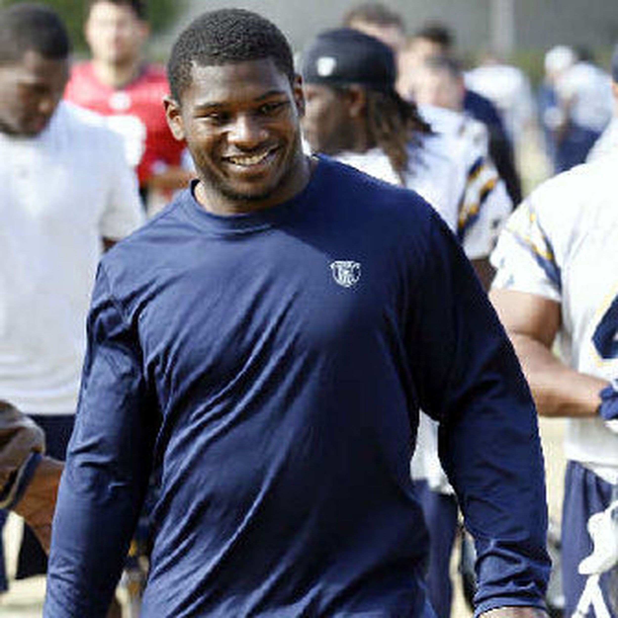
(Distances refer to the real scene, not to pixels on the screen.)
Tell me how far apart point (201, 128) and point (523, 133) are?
7106 centimetres

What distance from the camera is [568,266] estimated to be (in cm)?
863

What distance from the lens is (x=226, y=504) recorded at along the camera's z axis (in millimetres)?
6395

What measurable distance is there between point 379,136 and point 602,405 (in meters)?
3.10

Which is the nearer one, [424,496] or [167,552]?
[167,552]

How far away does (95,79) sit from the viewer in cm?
1692

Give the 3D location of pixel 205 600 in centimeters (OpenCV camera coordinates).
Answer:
(-18, 50, 645)

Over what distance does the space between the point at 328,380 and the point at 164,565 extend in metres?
0.53

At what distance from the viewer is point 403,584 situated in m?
6.45

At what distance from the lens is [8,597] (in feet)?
47.4

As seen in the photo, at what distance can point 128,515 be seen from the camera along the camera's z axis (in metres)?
6.66

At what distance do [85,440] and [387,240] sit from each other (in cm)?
69

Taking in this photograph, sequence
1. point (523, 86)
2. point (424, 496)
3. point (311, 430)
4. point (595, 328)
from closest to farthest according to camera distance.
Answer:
point (311, 430)
point (595, 328)
point (424, 496)
point (523, 86)

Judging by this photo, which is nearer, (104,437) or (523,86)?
(104,437)

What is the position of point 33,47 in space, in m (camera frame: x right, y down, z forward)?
(-0.90, -0.85, 12.29)

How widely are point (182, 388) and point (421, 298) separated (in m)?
0.43

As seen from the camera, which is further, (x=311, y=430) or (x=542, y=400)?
(x=542, y=400)

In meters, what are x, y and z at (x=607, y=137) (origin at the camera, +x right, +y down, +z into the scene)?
(0.90, -0.52, 11.44)

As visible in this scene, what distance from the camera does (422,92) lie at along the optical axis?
19.8 m

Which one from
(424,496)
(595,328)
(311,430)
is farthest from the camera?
(424,496)

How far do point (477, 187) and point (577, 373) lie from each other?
2.95 metres

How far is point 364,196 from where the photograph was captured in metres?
6.46

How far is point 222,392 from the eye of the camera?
20.8ft
